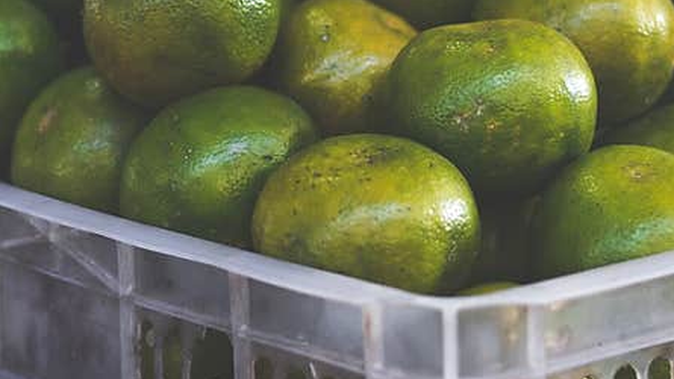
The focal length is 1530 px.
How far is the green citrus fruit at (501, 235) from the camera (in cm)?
74.5
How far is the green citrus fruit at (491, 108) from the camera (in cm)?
71.7
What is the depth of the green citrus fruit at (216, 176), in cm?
71.9
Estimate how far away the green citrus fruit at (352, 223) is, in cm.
65.8
